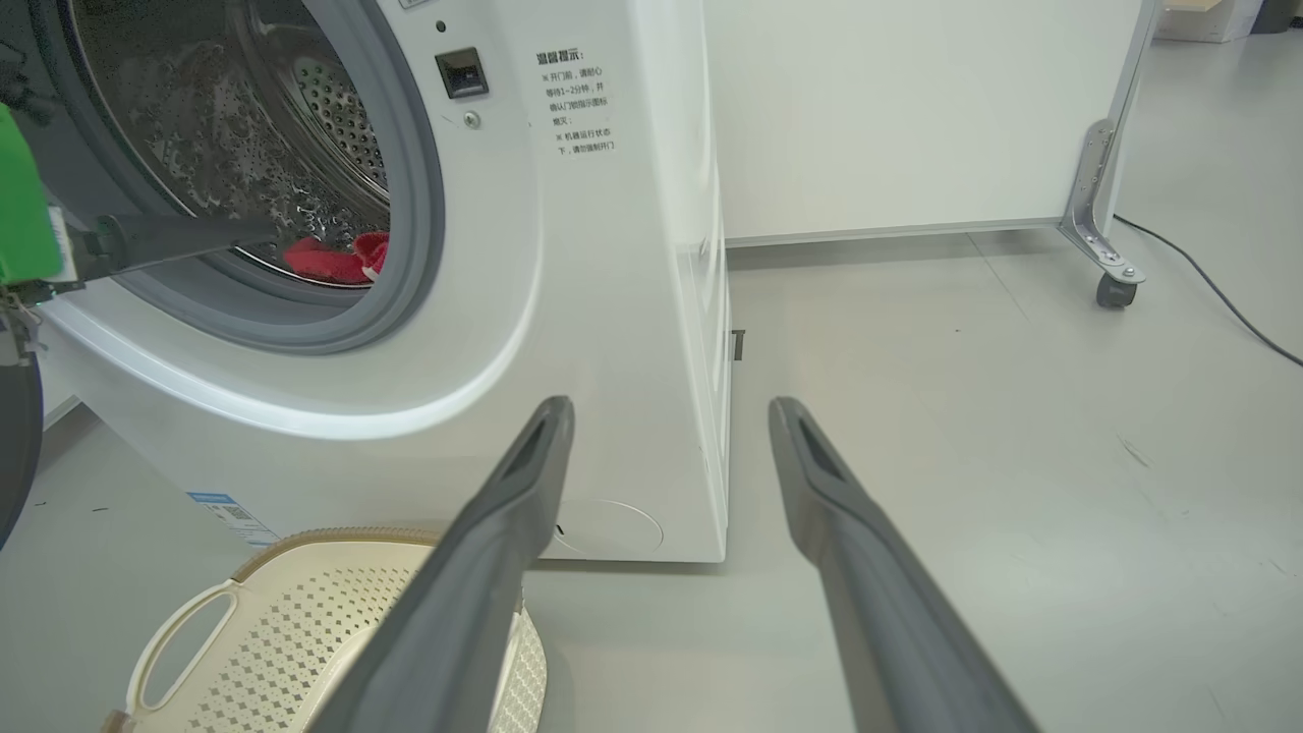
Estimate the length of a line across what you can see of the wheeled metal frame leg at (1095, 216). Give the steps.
Physical size ≈ 23.7 cm
Opposite edges: (1083, 149), (1112, 306)
Size in pixels = √((1112 - 1083)² + (306 - 149)²) = 160 px
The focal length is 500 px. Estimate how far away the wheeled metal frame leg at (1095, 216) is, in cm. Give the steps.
Depth = focal length × physical size / size in pixels = 500 × 23.7 / 160 = 74.1 cm
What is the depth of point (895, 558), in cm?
6.8
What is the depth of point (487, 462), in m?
0.40
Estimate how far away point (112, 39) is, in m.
0.35
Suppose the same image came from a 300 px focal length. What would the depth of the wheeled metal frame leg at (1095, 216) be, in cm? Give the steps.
Depth = focal length × physical size / size in pixels = 300 × 23.7 / 160 = 44.4 cm
